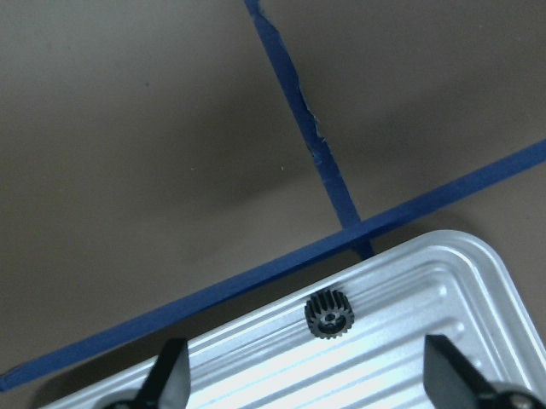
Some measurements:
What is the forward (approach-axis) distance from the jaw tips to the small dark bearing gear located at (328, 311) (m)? ~0.024 m
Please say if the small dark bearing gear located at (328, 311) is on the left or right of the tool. Right
